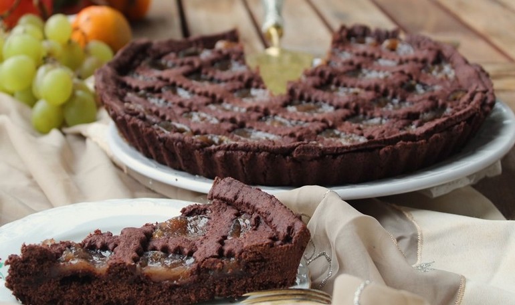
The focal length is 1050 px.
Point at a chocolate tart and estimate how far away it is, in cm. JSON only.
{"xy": [307, 122], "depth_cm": 66.4}
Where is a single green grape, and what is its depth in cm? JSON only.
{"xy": [56, 86], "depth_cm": 73.6}
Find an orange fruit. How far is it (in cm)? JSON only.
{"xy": [101, 27], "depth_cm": 89.0}
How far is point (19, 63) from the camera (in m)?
0.747
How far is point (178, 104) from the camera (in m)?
0.691
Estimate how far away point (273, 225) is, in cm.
54.7
